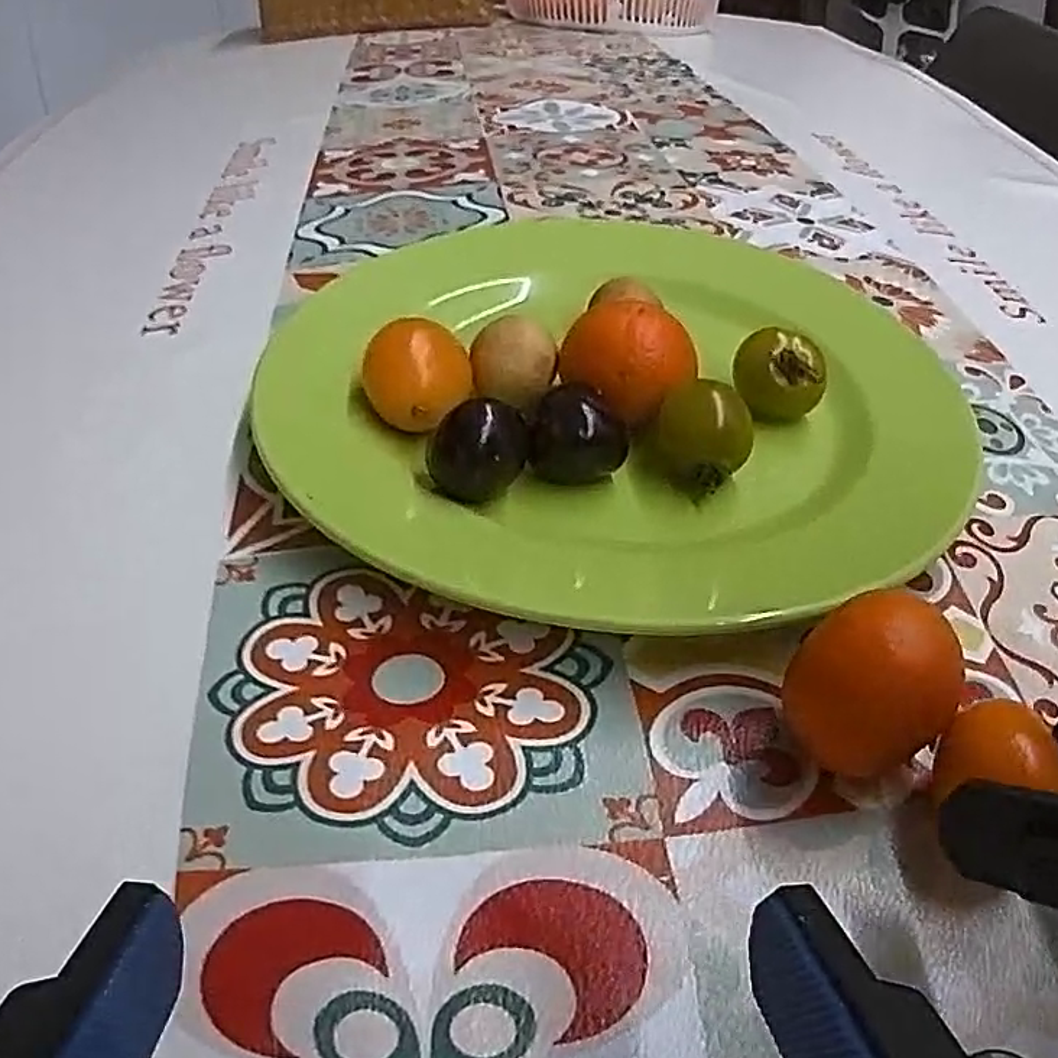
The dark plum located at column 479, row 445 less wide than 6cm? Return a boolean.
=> True
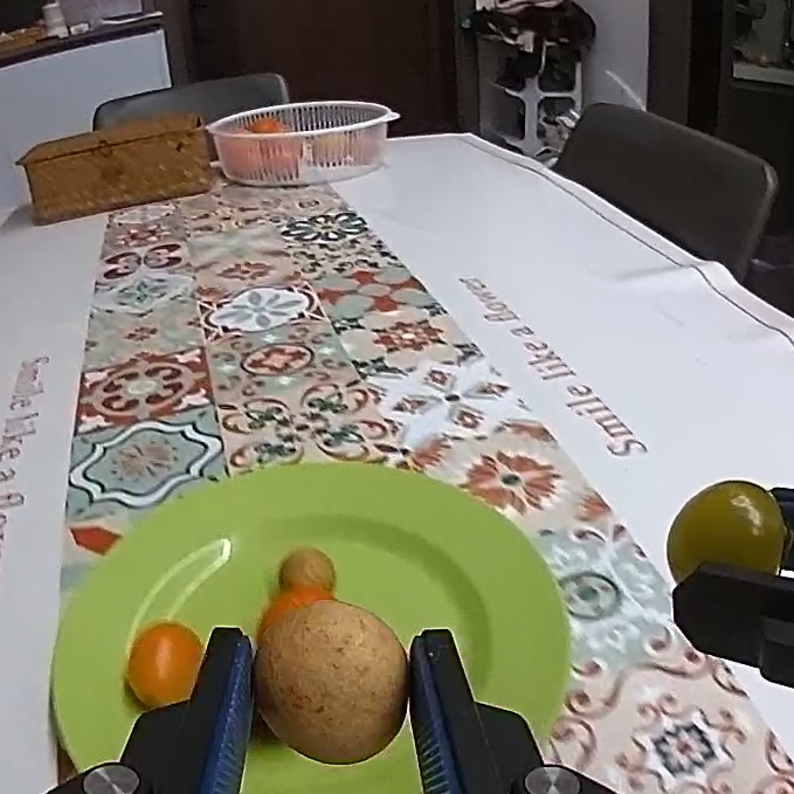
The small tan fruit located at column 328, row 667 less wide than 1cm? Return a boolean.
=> False
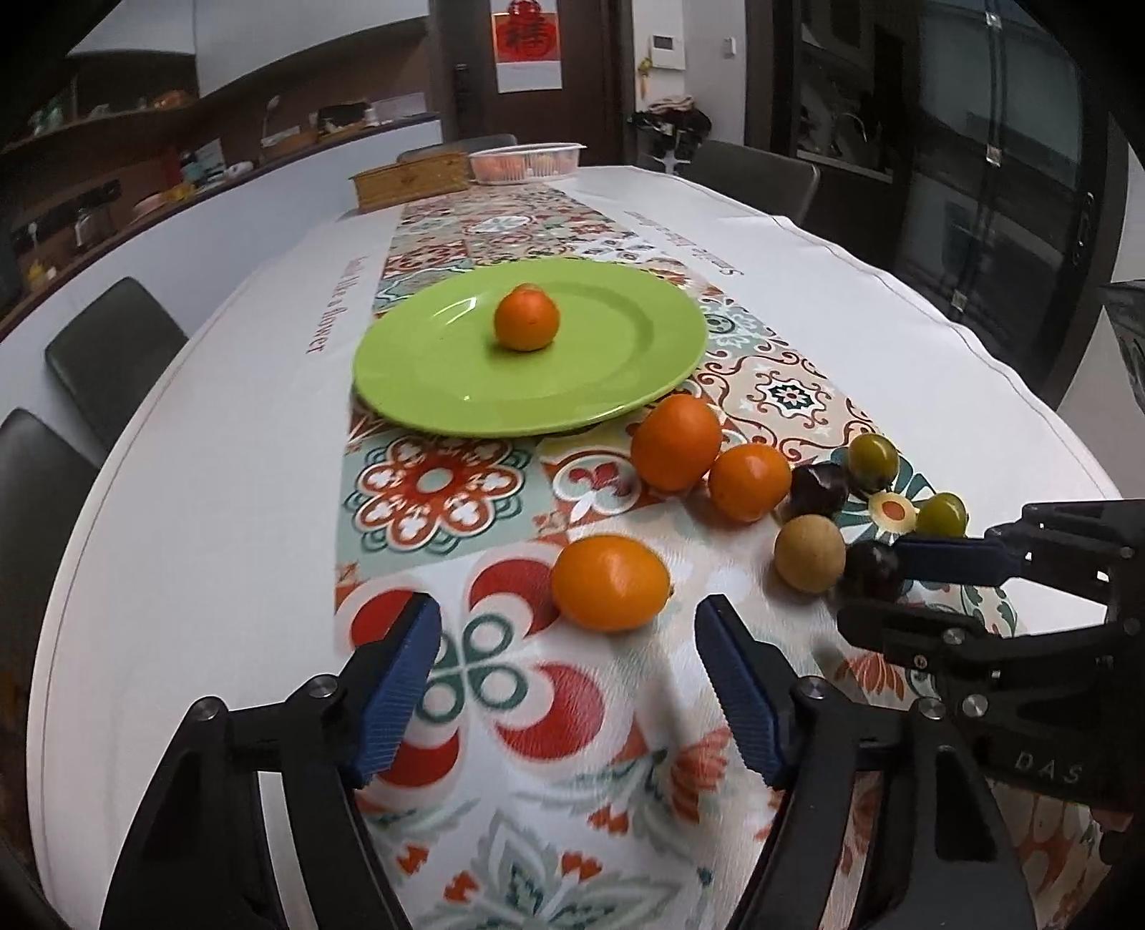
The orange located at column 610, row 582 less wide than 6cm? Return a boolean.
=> True
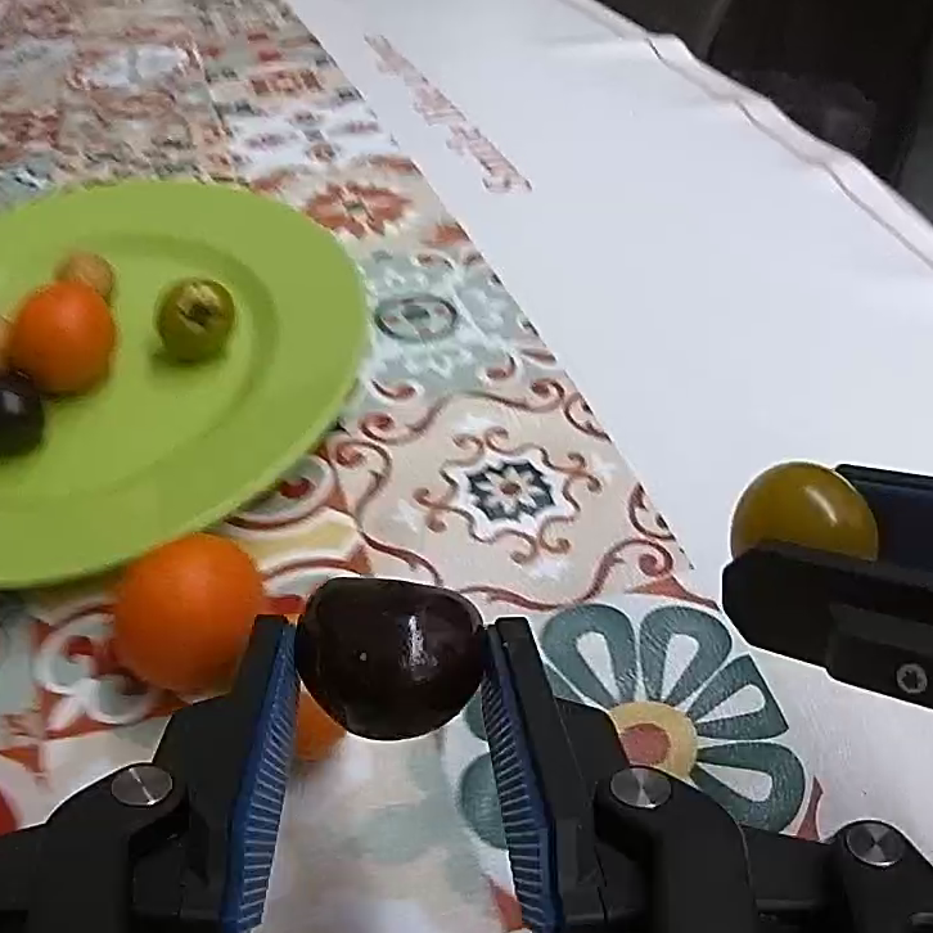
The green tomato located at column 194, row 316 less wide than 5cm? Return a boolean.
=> True
